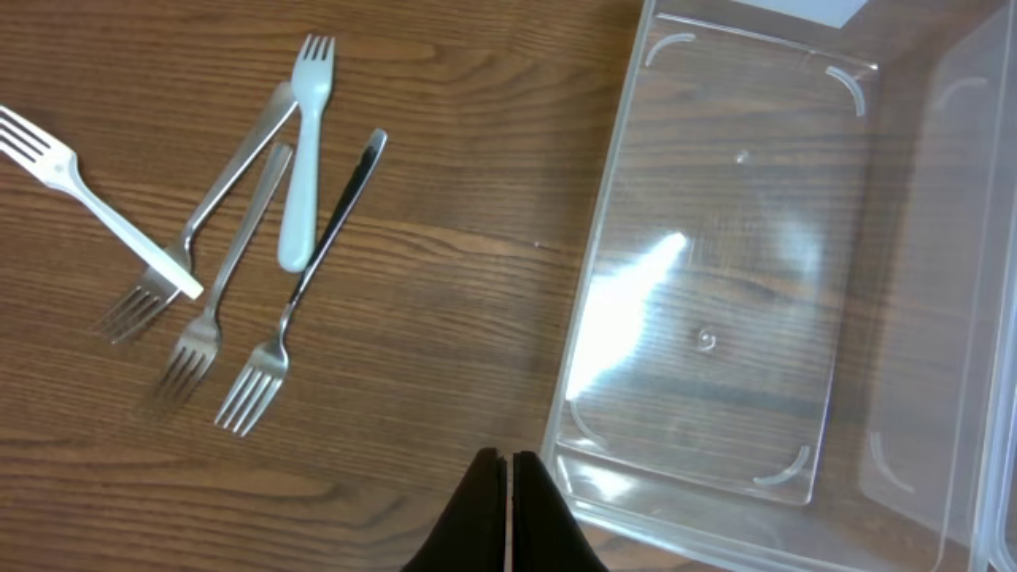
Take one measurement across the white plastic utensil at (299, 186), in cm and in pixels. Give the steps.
Actual size ≈ 15.6 cm
Edge pixels: (291, 270), (316, 36)
Size in the image = √((316 − 291)² + (270 − 36)²) = 235 px
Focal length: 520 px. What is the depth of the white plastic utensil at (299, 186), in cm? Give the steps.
Depth = focal length × actual size / size in the image = 520 × 15.6 / 235 = 34.5 cm
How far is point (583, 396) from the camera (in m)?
0.309
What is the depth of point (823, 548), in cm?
29.1
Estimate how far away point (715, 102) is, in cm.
33.6
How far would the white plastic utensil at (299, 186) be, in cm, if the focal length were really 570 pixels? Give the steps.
Depth = focal length × actual size / size in the image = 570 × 15.6 / 235 = 37.8 cm
